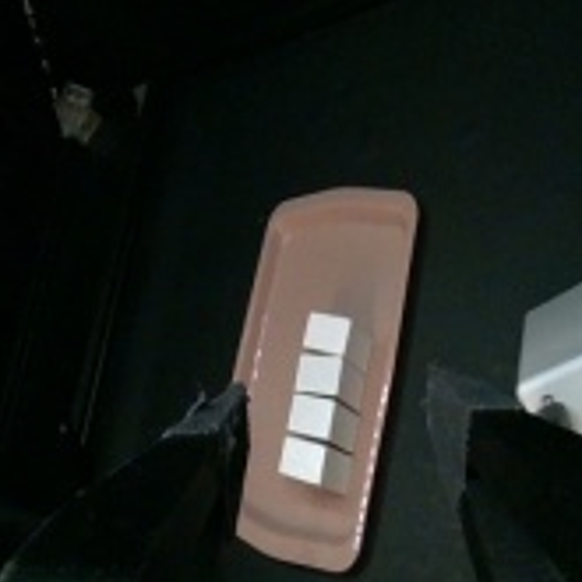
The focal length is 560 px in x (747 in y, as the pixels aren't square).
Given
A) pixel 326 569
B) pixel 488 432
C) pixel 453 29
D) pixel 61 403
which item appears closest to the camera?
pixel 488 432

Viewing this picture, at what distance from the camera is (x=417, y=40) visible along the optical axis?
50.8 cm

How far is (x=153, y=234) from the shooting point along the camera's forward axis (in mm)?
691

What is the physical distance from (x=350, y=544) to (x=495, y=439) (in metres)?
0.307

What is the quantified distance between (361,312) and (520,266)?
12.3 cm

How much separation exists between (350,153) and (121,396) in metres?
0.331

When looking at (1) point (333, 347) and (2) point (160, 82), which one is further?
(2) point (160, 82)

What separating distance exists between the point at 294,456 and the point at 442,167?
0.689ft

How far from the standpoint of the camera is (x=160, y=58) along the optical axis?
2.537ft

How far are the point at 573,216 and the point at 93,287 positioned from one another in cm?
57.9

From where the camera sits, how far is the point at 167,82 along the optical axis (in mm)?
786

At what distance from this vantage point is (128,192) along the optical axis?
0.750m

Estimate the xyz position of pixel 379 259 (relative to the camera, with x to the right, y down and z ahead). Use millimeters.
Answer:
(71, -19, 447)

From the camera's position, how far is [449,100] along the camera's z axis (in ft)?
1.524

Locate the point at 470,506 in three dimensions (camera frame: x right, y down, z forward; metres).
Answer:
(0.040, 0.036, 0.119)

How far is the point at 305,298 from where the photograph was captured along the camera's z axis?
48.5cm

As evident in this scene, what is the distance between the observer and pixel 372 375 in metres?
0.416

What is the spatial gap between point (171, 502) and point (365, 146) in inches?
17.57

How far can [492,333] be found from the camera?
0.379 m

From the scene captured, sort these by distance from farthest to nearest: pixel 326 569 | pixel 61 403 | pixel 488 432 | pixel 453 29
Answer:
pixel 61 403
pixel 453 29
pixel 326 569
pixel 488 432

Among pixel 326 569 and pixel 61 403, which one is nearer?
pixel 326 569

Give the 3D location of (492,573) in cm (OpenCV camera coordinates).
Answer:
(4.1, 4.3, 10.9)
